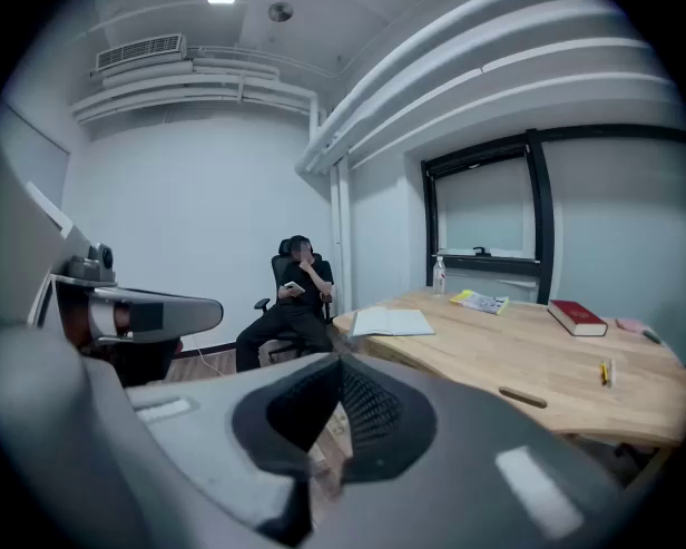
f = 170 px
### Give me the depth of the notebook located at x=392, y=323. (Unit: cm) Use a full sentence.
The notebook located at x=392, y=323 is at a depth of 64.7 cm.

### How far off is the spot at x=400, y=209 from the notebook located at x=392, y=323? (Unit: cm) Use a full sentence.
The distance from the notebook located at x=392, y=323 to the spot at x=400, y=209 is 101.9 cm.

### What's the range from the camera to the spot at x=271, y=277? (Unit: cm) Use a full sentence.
In camera coordinates, the spot at x=271, y=277 has a depth of 182.3 cm.

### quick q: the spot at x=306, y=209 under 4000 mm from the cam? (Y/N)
Y.

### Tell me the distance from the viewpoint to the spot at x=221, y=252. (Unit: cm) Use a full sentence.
From the viewpoint of this photo, the spot at x=221, y=252 is 151.4 cm away.

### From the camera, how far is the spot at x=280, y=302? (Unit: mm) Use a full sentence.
Relative to the camera, the spot at x=280, y=302 sits at a depth of 1396 mm.

